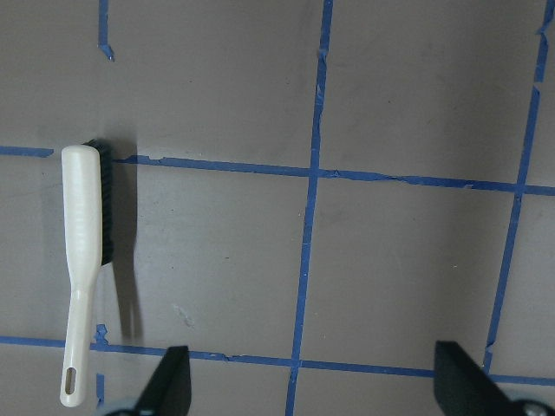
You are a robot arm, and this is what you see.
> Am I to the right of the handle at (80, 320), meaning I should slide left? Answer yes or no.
Yes
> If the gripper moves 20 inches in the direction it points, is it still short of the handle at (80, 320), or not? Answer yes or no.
No
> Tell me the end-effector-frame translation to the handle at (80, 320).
Left by 8.8 inches; down by 3.6 inches; forward by 10.2 inches
